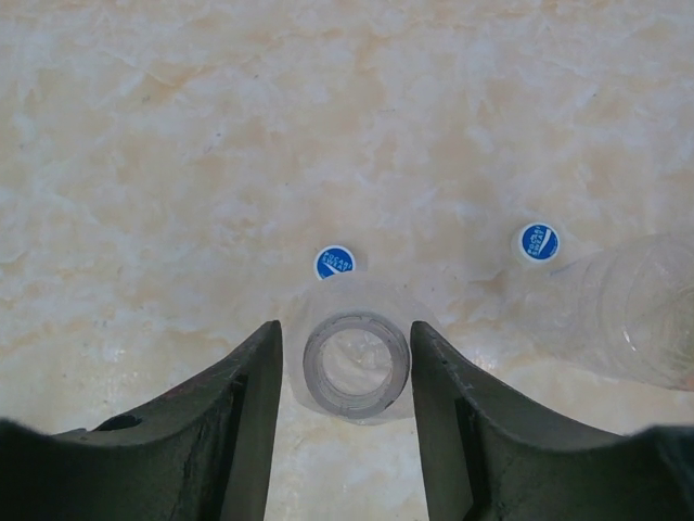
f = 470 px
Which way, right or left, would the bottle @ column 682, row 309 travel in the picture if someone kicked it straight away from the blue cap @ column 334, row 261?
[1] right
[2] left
[1]
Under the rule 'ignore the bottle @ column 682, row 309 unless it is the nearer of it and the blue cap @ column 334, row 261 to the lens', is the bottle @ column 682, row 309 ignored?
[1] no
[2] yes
[1]
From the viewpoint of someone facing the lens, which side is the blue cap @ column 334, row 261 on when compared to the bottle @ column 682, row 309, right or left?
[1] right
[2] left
[1]
